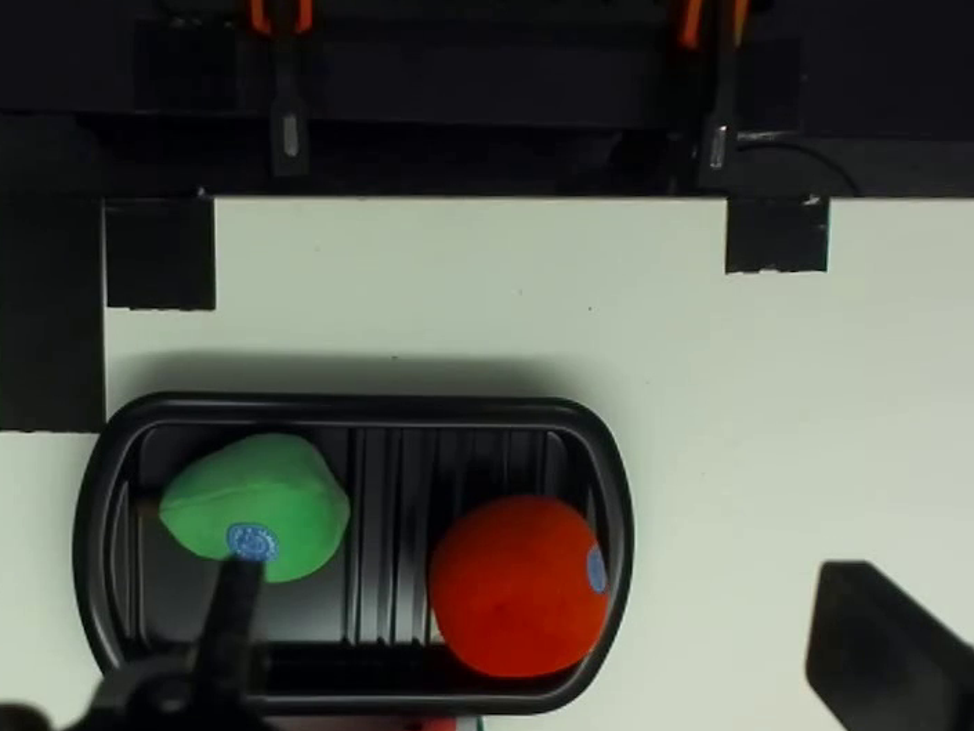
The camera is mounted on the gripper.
Q: If the orange plush toy located at (517, 589) tows the green plush toy located at (263, 505) behind it, which way is the pair heading in the image, right or left? Format: JSON
A: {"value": "right"}
Q: If the photo is rotated 180 degrees, on which side of the orange plush toy located at (517, 589) does the green plush toy located at (263, 505) appear, left or right? Format: JSON
A: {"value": "right"}
